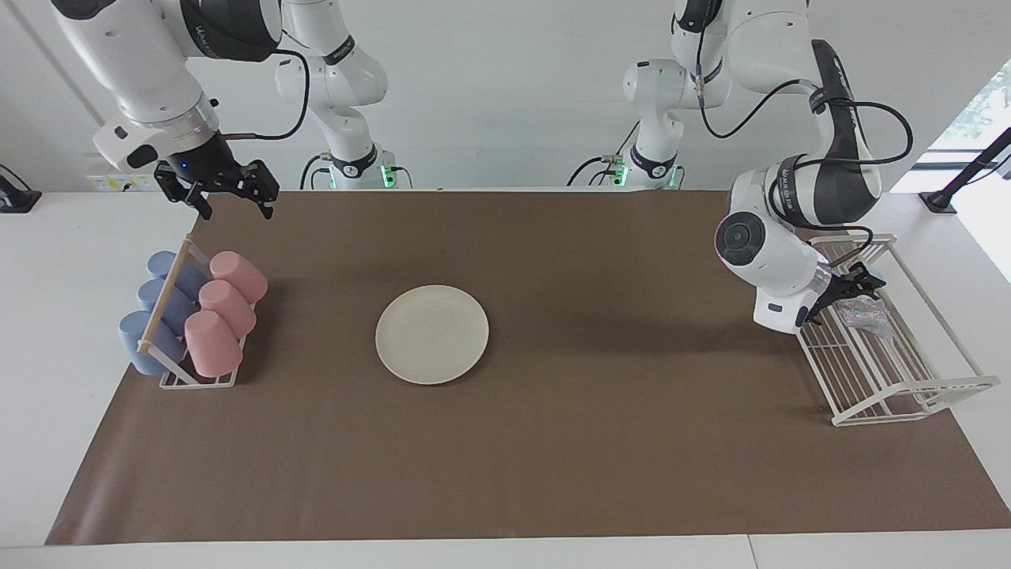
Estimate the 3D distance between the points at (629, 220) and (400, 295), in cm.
58.7
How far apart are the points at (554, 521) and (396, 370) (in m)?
0.391
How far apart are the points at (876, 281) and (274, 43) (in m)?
0.897
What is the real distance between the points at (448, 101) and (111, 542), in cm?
150.1
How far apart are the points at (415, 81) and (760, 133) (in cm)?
133.8
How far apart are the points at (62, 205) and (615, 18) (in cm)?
159.9
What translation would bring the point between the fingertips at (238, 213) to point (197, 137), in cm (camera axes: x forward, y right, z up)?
-16.8, 4.3, 6.7
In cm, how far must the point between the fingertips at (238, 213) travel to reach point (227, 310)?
21.6
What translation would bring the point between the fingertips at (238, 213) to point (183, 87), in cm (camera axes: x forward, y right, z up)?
-20.4, 5.1, 11.1
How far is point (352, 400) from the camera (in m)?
0.917
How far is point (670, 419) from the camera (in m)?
0.906
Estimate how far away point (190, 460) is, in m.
0.846
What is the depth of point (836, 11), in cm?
153.2
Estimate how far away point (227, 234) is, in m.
1.142
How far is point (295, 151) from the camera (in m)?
1.867
